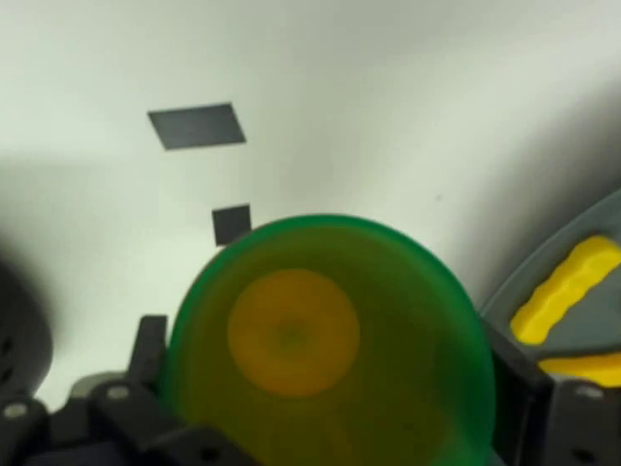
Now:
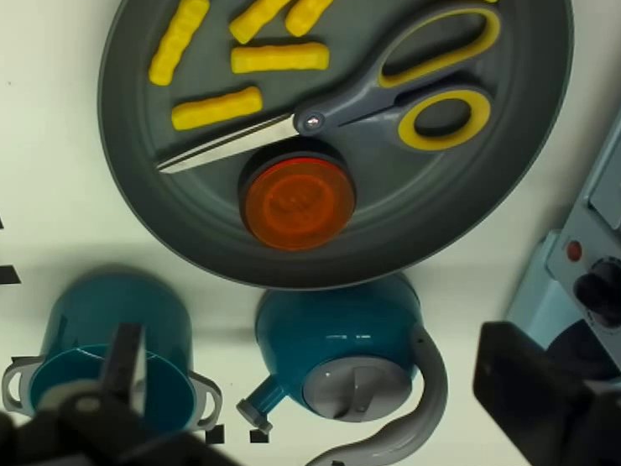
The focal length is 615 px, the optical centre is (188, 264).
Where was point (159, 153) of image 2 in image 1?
hidden
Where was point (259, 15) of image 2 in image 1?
out of view
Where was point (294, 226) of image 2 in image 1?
out of view
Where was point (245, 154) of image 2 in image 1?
out of view
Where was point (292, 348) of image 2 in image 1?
out of view
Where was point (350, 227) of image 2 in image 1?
out of view
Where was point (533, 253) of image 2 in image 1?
out of view
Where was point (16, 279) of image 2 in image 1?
out of view
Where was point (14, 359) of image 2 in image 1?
out of view
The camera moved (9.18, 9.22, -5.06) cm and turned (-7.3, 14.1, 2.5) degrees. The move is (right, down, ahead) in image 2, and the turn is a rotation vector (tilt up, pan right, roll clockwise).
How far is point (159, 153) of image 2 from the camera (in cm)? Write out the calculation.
Match in image 1: hidden, so can't triangulate
Estimated depth ≈ 37.3 cm
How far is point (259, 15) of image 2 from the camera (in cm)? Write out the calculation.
Match in image 1: out of view, so can't triangulate
Estimated depth ≈ 31.5 cm
